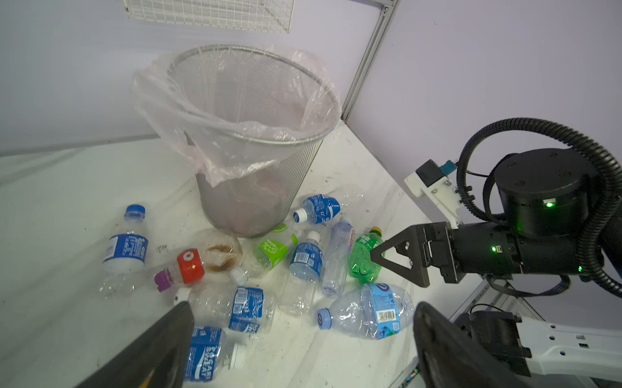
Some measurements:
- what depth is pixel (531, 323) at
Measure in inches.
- It's about 13.8 inches away.
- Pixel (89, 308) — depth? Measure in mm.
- 346 millimetres, roughly.
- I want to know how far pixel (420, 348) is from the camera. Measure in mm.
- About 91 millimetres from the camera.
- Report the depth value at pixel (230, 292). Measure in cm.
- It's about 36.5 centimetres away.
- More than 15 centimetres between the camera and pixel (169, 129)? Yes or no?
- Yes
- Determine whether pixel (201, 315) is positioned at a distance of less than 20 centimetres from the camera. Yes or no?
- No
